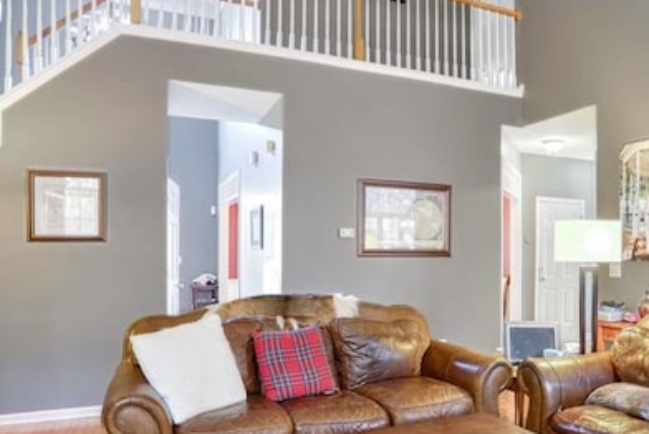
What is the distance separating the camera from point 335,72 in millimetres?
4882

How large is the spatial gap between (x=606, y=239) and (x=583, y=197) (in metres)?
3.80

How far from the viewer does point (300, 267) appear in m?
4.72

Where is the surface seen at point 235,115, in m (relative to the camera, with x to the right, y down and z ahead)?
(-0.83, -0.98, 5.39)

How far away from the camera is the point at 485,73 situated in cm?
563

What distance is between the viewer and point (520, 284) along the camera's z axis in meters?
6.36

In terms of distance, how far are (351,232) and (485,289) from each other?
5.10ft

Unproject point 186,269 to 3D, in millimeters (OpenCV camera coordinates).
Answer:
(-2182, 863, 8883)

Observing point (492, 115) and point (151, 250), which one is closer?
point (151, 250)

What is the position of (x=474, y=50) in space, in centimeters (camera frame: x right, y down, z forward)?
(167, -183, 575)

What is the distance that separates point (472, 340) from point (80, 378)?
11.4 feet

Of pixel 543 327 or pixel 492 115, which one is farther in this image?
pixel 492 115

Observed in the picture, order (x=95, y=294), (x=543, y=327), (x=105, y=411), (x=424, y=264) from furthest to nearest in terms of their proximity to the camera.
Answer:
1. (x=424, y=264)
2. (x=95, y=294)
3. (x=543, y=327)
4. (x=105, y=411)

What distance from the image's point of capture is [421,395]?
2.75m

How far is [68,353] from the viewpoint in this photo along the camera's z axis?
13.8ft

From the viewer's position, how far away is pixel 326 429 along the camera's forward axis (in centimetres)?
249

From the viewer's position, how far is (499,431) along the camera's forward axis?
2037 millimetres

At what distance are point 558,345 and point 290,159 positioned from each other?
2.68 m

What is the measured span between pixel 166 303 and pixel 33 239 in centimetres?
102

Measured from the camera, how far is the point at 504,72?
5483mm

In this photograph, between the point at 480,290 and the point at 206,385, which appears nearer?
the point at 206,385

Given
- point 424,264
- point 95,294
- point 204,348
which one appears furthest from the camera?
point 424,264

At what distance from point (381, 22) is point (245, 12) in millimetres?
1471
